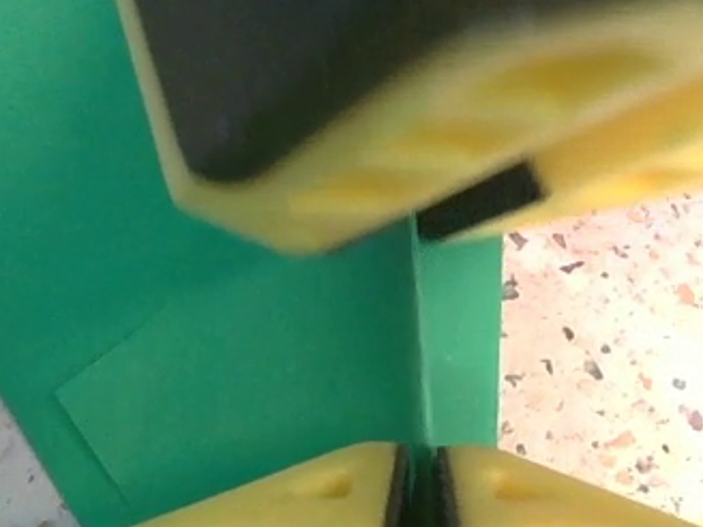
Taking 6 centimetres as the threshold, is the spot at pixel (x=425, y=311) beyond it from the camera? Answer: Yes
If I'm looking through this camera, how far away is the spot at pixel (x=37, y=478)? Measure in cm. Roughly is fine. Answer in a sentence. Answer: The camera is separated from the spot at pixel (x=37, y=478) by 12 centimetres.
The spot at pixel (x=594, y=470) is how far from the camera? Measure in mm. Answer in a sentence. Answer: The range from the camera to the spot at pixel (x=594, y=470) is 124 millimetres.
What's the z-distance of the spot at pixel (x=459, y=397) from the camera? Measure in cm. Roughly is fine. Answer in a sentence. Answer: The distance from the camera to the spot at pixel (x=459, y=397) is 13 centimetres.
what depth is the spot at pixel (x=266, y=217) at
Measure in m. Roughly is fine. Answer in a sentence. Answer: The z-distance from the camera to the spot at pixel (x=266, y=217) is 0.07 metres.
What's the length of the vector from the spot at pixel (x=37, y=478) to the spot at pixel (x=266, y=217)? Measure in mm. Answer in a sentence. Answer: Taking depth into account, the spot at pixel (x=37, y=478) and the spot at pixel (x=266, y=217) are 75 millimetres apart.
